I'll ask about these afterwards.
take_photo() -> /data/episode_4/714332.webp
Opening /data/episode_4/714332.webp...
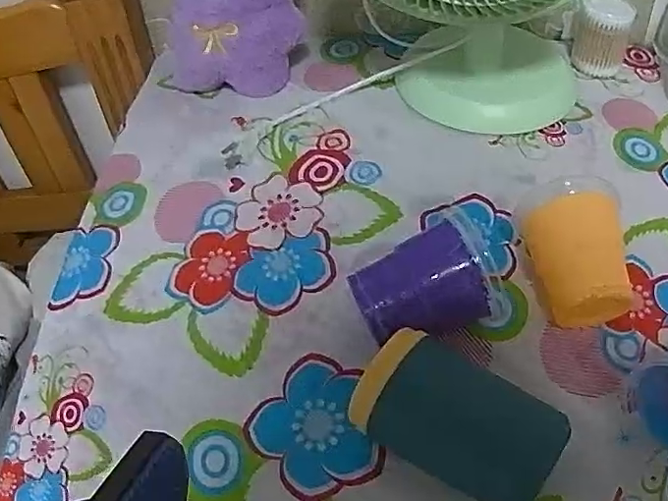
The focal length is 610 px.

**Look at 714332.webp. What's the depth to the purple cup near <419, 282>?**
About 35.1 centimetres.

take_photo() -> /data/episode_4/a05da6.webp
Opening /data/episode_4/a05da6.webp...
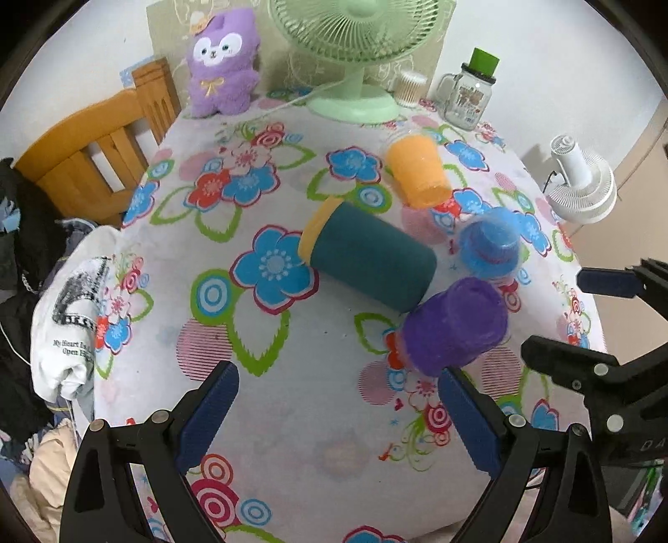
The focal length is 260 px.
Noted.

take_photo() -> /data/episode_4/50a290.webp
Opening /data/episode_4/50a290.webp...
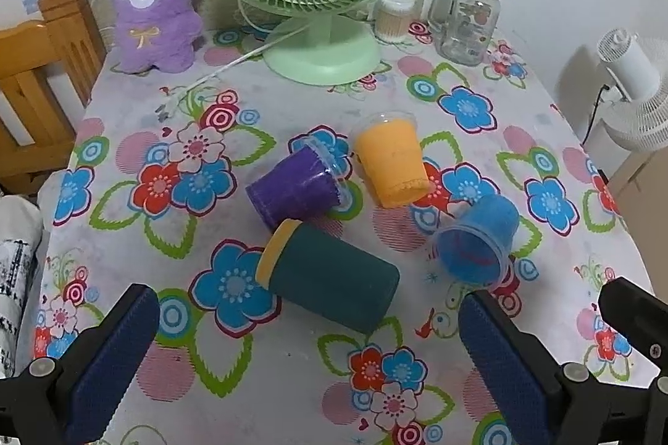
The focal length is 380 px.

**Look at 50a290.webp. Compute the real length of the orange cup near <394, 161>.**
Around 9.1 centimetres, longest side.

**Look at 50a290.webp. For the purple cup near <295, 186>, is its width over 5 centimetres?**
Yes

